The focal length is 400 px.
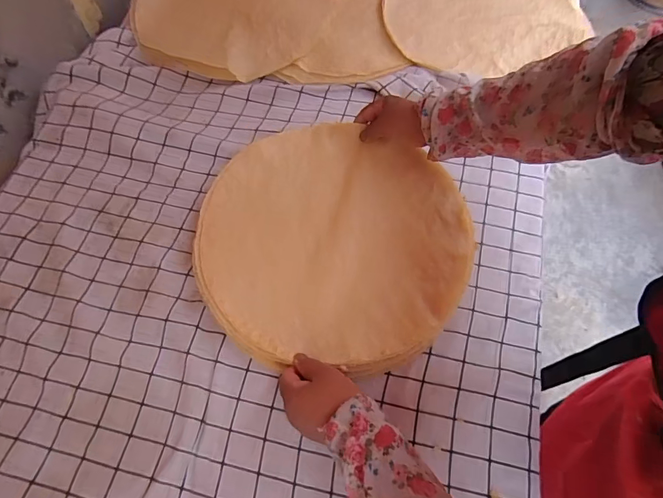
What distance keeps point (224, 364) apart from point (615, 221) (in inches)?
62.13

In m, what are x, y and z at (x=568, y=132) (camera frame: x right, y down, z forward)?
(0.230, -0.113, 0.388)

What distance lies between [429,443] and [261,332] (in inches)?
8.97

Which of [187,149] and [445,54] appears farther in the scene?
[445,54]

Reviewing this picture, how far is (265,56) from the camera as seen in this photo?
0.709 metres

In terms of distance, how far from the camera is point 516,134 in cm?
44.0

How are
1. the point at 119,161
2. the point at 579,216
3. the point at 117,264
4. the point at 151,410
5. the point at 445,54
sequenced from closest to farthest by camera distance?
1. the point at 151,410
2. the point at 117,264
3. the point at 119,161
4. the point at 445,54
5. the point at 579,216

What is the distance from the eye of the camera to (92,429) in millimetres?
462

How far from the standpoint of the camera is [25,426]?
0.463 m

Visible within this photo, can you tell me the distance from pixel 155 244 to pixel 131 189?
0.364 ft

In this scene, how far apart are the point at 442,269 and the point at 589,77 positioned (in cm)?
25.7

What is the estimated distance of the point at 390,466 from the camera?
1.099ft

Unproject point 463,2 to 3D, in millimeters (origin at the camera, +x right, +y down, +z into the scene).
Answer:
(252, -468, 760)

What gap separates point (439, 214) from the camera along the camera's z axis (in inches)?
21.82

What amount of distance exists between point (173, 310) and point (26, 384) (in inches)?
7.46

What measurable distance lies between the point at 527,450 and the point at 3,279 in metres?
0.695

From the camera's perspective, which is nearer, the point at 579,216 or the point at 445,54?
the point at 445,54

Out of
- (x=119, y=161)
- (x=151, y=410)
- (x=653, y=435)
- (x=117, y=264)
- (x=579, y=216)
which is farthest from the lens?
(x=579, y=216)

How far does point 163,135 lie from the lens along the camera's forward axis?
629 millimetres

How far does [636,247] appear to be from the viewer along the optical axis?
1.372 meters

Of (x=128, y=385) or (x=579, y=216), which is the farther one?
(x=579, y=216)

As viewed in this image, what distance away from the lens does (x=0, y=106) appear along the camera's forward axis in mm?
665

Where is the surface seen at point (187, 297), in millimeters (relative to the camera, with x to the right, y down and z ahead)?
(-189, 64, 525)
